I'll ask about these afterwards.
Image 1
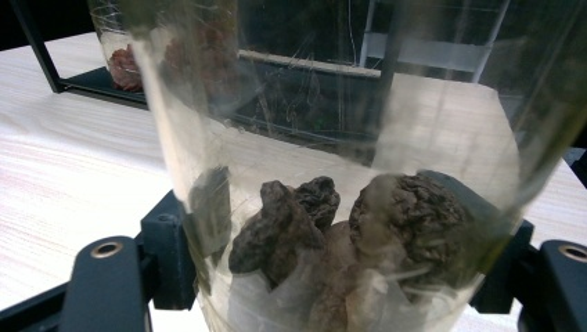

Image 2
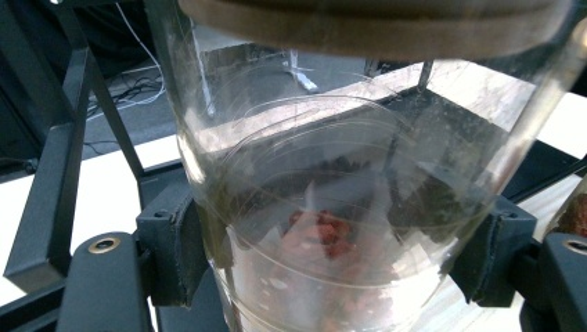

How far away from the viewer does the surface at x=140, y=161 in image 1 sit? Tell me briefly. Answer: Approximately 0.263 meters.
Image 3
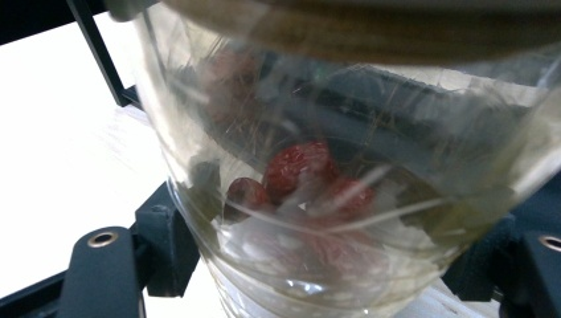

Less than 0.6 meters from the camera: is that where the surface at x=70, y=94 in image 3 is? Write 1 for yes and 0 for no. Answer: 1
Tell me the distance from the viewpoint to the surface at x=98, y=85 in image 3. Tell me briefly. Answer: It's about 0.311 meters away.
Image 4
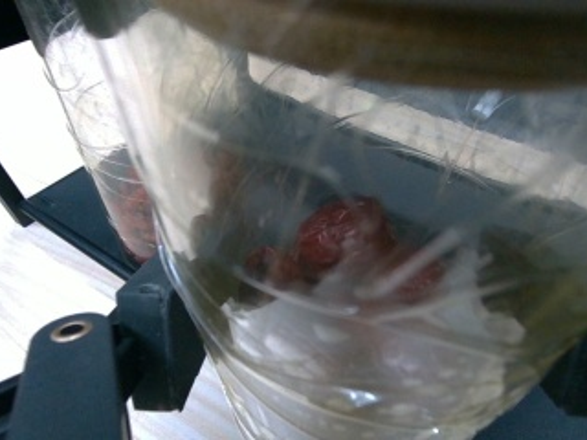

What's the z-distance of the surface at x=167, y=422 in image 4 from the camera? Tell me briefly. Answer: Roughly 0.177 meters.
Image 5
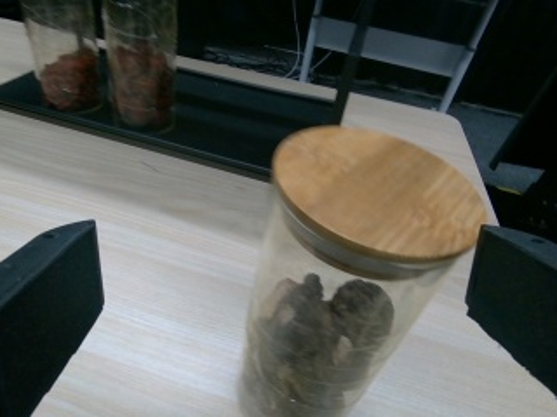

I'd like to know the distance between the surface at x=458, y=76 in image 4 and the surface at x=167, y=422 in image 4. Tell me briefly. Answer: About 0.219 meters, straight-line.
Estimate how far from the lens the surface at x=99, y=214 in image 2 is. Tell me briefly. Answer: Maybe 0.275 meters.
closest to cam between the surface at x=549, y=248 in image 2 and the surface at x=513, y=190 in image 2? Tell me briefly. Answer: The nearer one is the surface at x=549, y=248 in image 2.
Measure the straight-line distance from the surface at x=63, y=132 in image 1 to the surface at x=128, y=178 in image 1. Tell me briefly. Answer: Somewhere around 0.119 meters.
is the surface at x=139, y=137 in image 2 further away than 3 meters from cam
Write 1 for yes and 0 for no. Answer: 0
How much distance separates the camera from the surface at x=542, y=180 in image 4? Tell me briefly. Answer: Maybe 0.195 meters.
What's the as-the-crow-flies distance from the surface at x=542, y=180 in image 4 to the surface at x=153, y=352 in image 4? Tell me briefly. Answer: ~0.200 meters
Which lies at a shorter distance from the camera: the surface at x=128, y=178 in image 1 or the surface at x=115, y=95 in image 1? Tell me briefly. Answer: The closer one is the surface at x=128, y=178 in image 1.
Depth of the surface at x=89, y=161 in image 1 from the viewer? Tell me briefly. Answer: Around 0.261 meters.
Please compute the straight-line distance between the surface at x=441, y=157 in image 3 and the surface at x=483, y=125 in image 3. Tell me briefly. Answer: Just about 0.044 meters.
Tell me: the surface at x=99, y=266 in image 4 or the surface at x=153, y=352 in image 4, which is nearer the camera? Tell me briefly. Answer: The surface at x=153, y=352 in image 4.
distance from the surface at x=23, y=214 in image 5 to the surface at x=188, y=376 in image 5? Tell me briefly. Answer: About 0.194 meters, straight-line.
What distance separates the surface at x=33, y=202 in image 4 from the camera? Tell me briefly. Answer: The depth is 0.252 meters.
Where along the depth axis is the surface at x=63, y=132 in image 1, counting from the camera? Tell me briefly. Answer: It's 0.298 meters away.
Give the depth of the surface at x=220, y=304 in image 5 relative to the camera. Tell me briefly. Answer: 0.258 meters, roughly.
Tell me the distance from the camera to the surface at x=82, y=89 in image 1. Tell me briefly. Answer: It's about 0.373 meters away.
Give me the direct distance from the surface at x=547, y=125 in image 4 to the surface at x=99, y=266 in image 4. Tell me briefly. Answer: Looks like 0.257 meters.
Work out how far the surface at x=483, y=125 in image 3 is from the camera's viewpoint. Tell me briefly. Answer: Its depth is about 0.202 meters.
